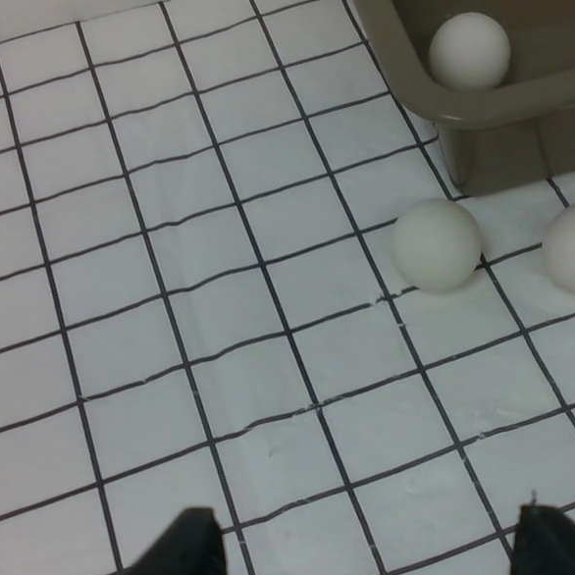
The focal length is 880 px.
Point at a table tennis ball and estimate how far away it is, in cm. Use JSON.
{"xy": [472, 41], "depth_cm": 43.8}
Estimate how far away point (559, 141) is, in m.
0.39
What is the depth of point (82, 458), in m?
0.37
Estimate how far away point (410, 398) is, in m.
0.38
